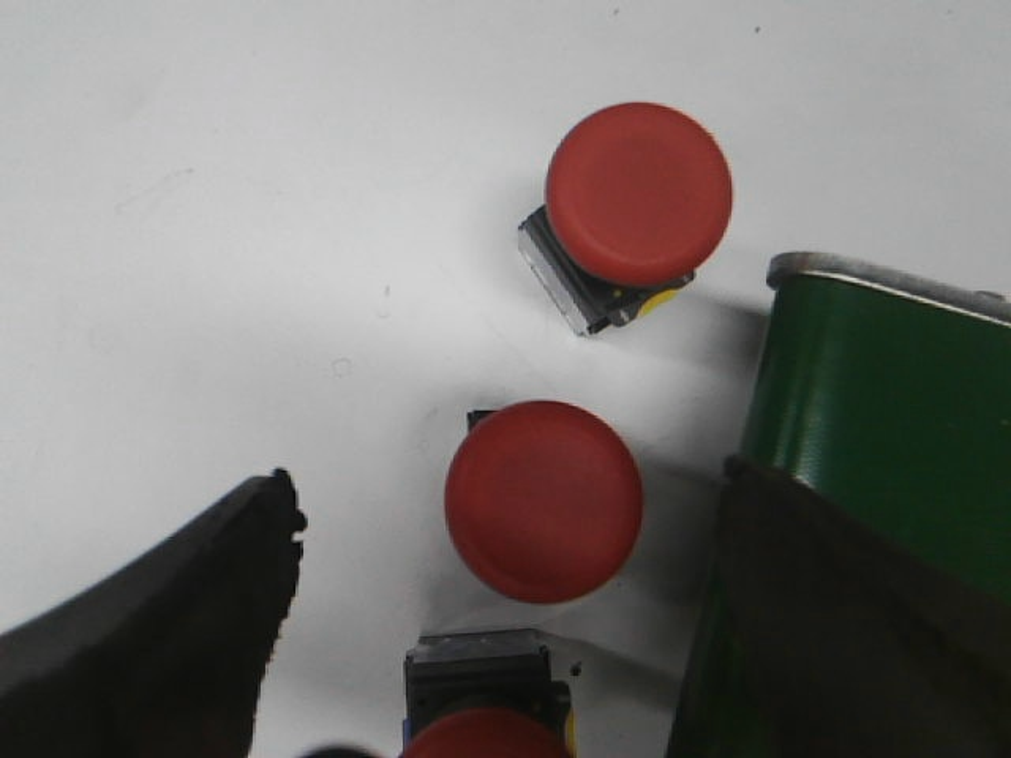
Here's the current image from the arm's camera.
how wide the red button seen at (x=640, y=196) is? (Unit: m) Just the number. 0.037
